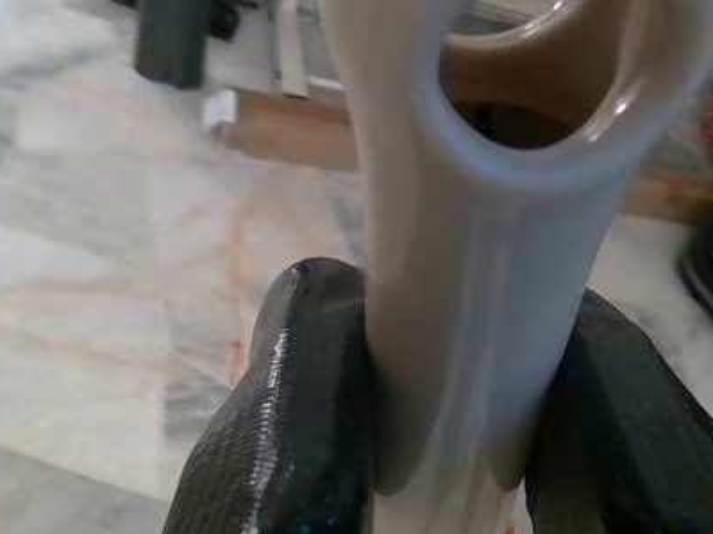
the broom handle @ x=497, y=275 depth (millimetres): 61
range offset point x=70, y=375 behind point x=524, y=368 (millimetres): 802
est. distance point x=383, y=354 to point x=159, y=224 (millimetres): 1037
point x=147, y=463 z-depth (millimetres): 828
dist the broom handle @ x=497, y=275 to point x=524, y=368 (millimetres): 13
